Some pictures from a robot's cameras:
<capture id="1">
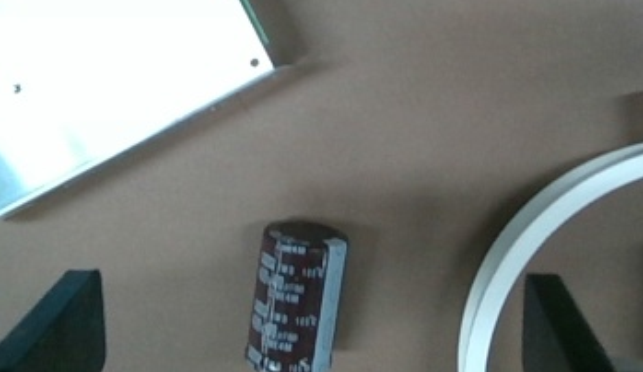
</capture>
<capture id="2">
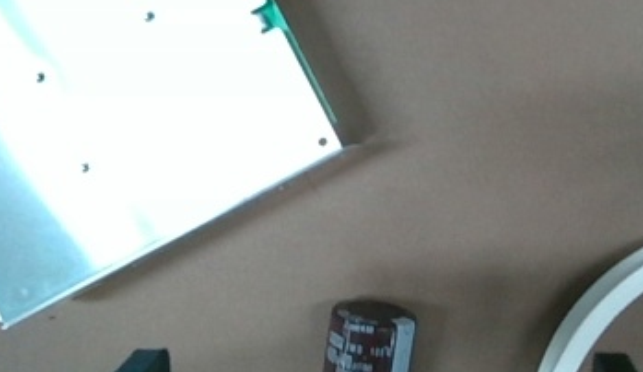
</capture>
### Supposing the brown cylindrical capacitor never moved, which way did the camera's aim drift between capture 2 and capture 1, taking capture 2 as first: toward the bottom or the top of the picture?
The bottom.

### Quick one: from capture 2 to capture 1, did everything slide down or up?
Up.

